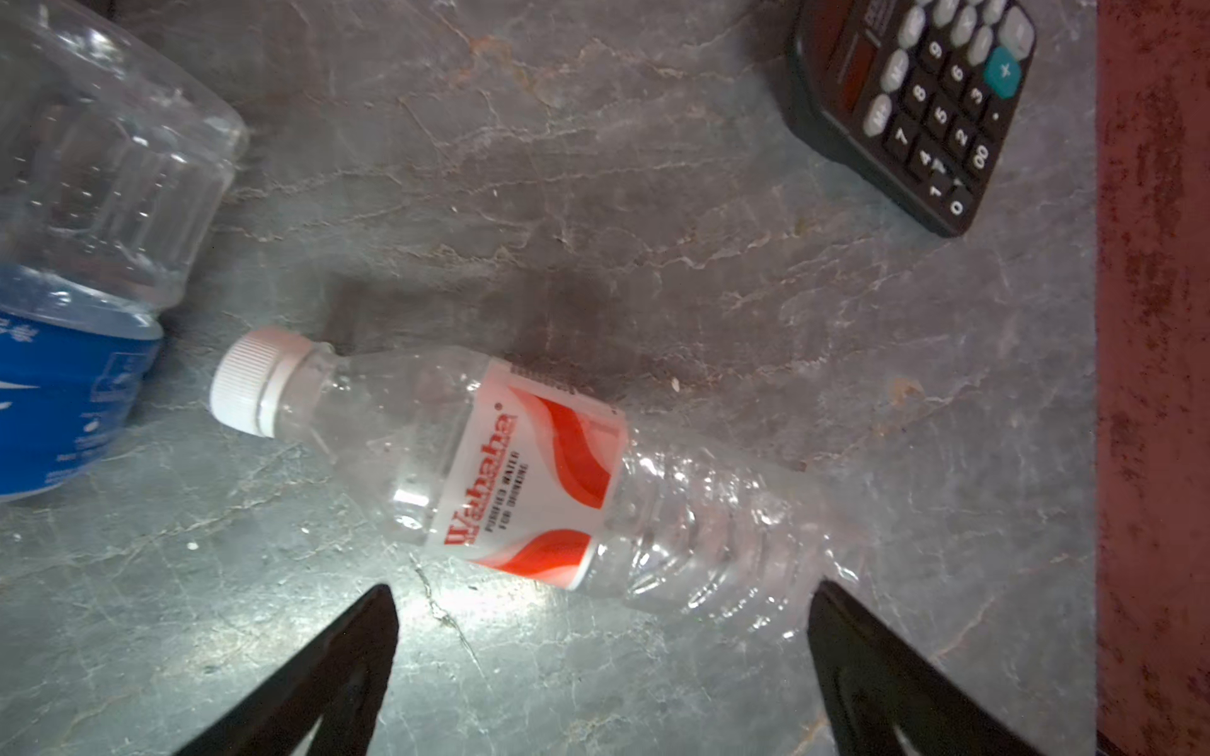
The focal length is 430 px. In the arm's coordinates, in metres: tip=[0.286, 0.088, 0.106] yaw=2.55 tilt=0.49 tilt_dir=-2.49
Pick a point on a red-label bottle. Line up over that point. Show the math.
Red-label bottle: at (524, 478)
Going straight down, the gripper lands at: (573, 545)
Error right in the picture ≈ -0.015 m
Error up in the picture ≈ 0.020 m
Picture right, in the arm's axes = (cos(yaw), sin(yaw)) = (cos(2.55), sin(2.55)) = (-0.830, 0.558)
Picture up, in the arm's axes = (-sin(yaw), cos(yaw)) = (-0.558, -0.830)
Move = error right × picture right + error up × picture up = -0.015 × (-0.830, 0.558) + 0.020 × (-0.558, -0.830) = (0.001, -0.025) m
Goal = tip + move = (0.286, 0.088) + (0.001, -0.025) = (0.287, 0.063) m
Distance to move = √(0.001² + (-0.025)²) = 0.025 m
Lined up already (within 0.02 m)? 0.025 ≥ 0.02, so no
